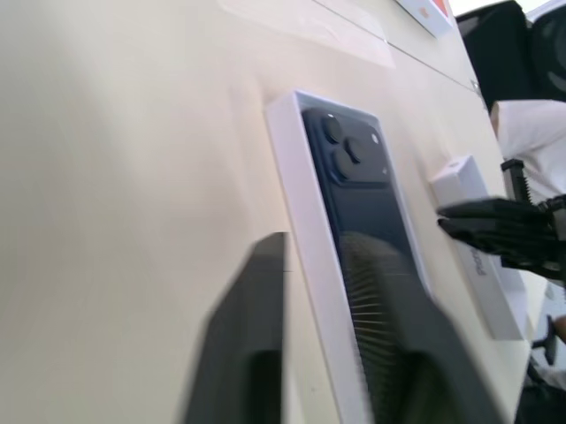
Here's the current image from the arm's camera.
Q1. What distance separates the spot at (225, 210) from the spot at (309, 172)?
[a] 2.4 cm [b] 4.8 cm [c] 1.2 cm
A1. b

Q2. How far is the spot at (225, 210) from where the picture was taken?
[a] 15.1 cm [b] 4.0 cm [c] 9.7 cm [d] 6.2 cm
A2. a

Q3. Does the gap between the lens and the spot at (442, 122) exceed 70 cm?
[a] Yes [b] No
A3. b

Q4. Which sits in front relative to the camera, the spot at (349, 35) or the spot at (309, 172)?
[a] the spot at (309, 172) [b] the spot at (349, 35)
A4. a

